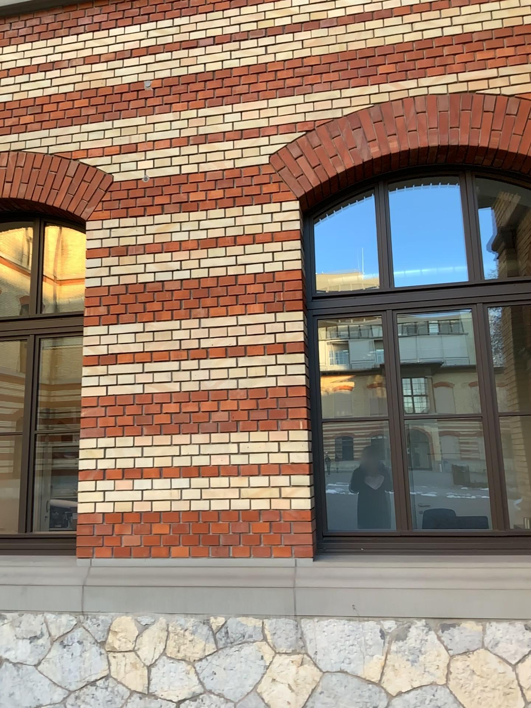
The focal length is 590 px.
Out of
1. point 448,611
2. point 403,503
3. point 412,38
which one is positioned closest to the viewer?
point 448,611

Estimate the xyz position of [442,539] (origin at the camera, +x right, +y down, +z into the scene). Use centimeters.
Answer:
(110, 119, 362)

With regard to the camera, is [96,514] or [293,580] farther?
[96,514]

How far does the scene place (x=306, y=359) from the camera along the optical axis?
383 cm

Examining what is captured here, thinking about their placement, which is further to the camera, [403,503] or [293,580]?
[403,503]

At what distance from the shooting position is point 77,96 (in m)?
4.51

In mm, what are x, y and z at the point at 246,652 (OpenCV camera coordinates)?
(-107, 1800, 3451)

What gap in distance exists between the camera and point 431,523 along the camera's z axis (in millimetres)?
3752

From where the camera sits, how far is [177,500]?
3799mm

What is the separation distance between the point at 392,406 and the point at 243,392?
3.27ft

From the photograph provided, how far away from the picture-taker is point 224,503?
12.3ft

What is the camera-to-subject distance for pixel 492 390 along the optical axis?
149 inches

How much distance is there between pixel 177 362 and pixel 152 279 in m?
0.62

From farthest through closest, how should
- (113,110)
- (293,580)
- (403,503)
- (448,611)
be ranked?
1. (113,110)
2. (403,503)
3. (293,580)
4. (448,611)

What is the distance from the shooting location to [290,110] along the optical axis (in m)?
4.16

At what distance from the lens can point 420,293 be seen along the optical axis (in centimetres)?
398

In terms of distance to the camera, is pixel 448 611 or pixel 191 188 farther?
pixel 191 188

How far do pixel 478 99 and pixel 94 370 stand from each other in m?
3.17

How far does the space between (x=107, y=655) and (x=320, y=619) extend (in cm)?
134

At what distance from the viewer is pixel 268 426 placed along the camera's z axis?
378cm

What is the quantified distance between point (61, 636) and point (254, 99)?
3.82 m

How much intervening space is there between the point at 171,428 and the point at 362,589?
1544 mm

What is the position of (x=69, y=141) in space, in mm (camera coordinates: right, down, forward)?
(-1484, -1561, 4465)
